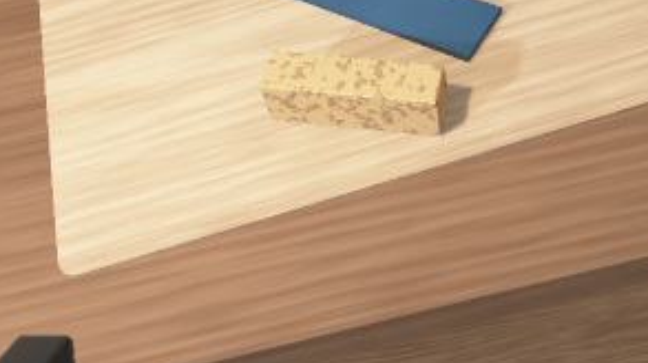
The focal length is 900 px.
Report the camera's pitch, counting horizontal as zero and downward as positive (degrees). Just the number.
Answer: 56
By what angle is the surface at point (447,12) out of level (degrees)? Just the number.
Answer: 0
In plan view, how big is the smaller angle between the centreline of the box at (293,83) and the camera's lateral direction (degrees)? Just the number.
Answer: 14
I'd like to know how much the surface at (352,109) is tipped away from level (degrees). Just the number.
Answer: 90
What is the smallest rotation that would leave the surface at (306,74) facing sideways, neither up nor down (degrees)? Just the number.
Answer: 90
